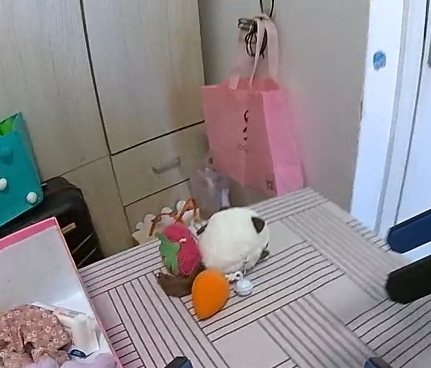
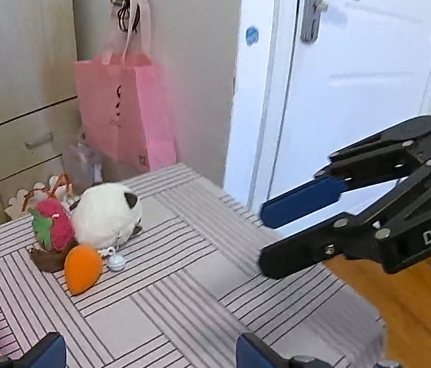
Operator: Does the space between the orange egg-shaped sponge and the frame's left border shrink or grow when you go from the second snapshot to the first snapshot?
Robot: grow
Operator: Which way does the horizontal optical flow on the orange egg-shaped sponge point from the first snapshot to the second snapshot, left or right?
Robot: left
